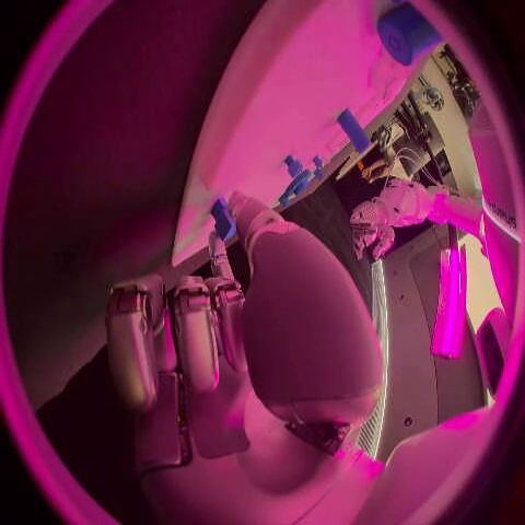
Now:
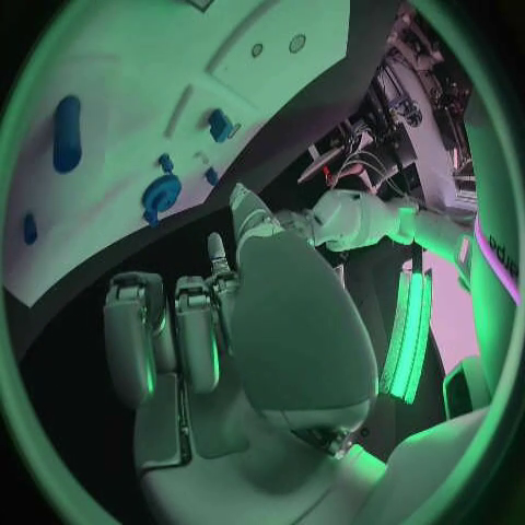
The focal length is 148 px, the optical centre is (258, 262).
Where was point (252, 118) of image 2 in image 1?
hidden
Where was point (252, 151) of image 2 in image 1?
[335, 156]
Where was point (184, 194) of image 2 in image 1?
hidden
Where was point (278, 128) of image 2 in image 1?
hidden
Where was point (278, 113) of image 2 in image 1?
hidden
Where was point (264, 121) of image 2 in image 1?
hidden
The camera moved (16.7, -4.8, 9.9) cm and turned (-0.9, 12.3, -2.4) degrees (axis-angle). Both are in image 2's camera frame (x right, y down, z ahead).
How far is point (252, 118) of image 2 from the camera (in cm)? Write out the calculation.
In image 1: hidden, so can't triangulate
Depth by eye ≈ 18.0 cm
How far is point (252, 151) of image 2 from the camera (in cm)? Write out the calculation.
In image 1: (335, 156)
Lens distortion: too large to triangulate
Depth by eye ≈ 28.8 cm
